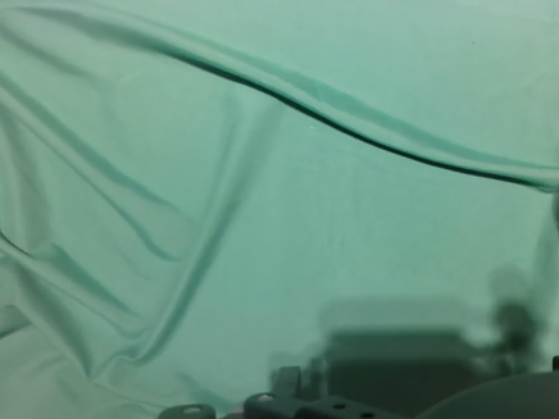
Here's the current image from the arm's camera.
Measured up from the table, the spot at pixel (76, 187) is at 0.0 in.
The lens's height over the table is 16.6 in.
